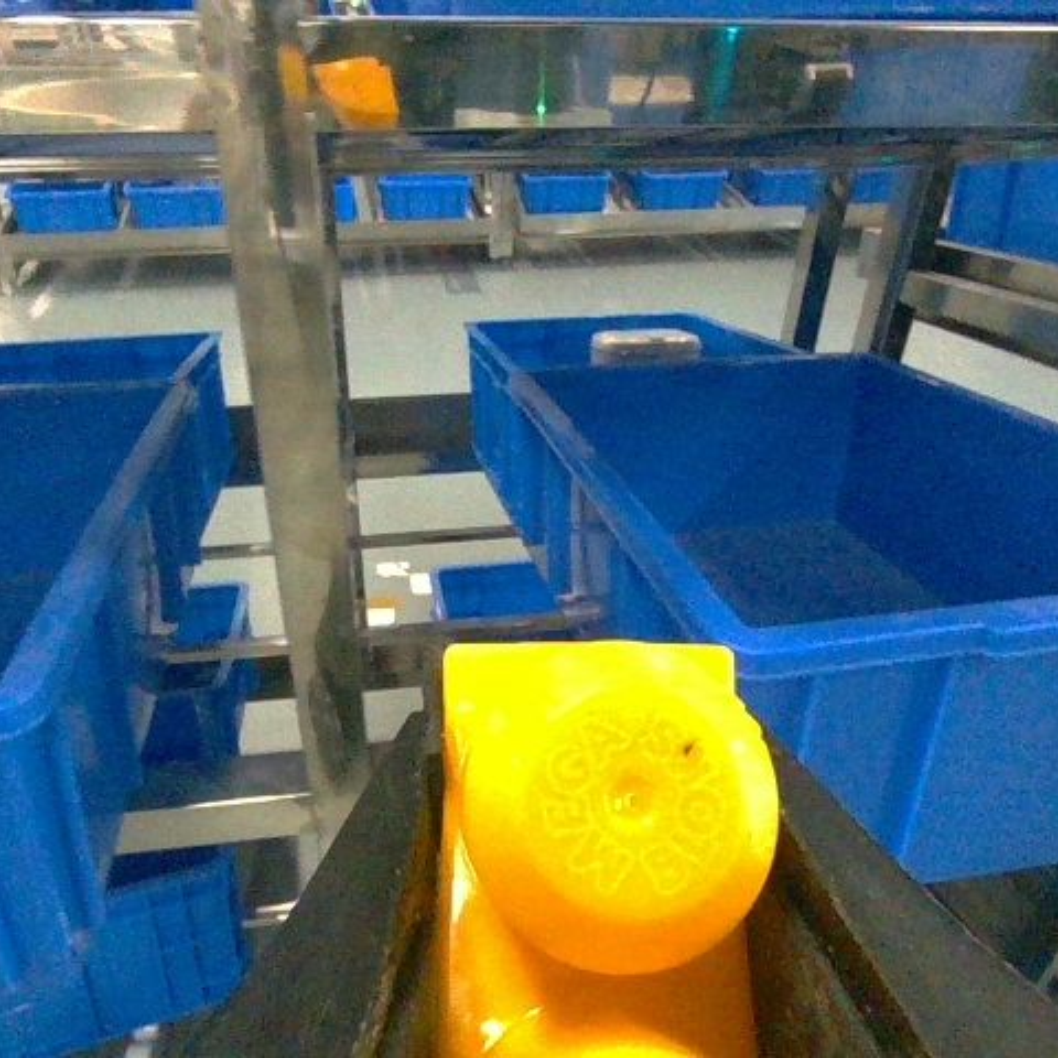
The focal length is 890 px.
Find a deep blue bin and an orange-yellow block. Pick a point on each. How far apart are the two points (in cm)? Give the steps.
Deep blue bin: at (516, 446), depth ≈ 90.6 cm
Orange-yellow block: at (611, 821), depth ≈ 6.9 cm
Difference in the image plane ≈ 12.6 cm
Depth difference = 90.6 − 6.9 = 83.7 cm
Straight-line distance = √(difference in the image plane² + depth difference²) = √(12.6² + 83.7²) = 84.6 cm
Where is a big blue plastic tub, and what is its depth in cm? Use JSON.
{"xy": [933, 574], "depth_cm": 75.7}
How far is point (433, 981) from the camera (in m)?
0.07
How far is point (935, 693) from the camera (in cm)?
39.6
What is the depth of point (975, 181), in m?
1.22
